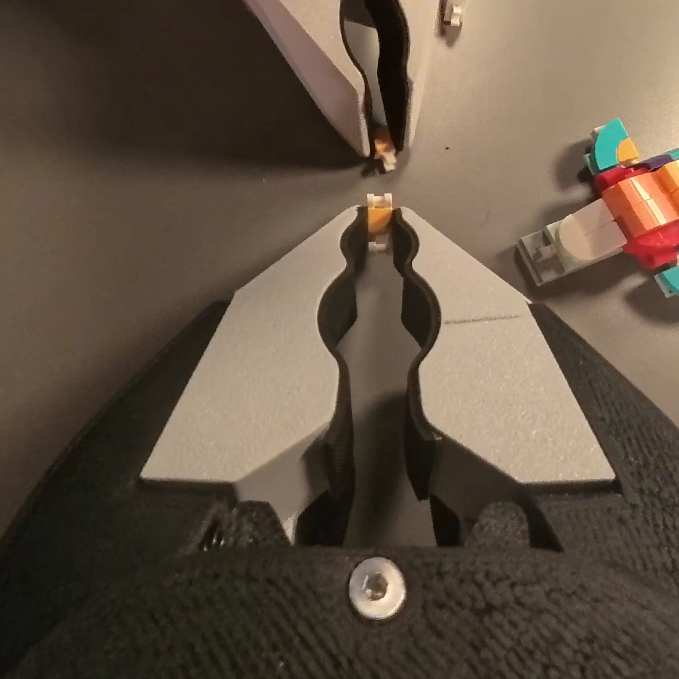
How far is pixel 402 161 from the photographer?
0.525 feet

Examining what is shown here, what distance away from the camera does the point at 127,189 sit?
16.0 centimetres

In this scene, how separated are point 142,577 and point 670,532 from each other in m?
0.062

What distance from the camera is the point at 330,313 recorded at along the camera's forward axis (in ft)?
0.330

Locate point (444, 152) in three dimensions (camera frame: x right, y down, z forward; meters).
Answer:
(0.038, -0.068, 0.160)

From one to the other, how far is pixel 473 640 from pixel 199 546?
0.108 ft

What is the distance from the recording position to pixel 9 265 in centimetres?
15.6

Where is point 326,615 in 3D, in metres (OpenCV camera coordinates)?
(-0.001, 0.026, 0.054)

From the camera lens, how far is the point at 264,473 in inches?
2.79

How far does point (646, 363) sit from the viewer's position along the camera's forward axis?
0.149 meters

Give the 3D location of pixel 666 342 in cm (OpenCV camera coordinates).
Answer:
(10.6, 0.0, 14.9)

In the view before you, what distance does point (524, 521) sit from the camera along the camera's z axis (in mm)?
62

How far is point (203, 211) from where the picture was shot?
0.519ft

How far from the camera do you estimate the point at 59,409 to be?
150 millimetres
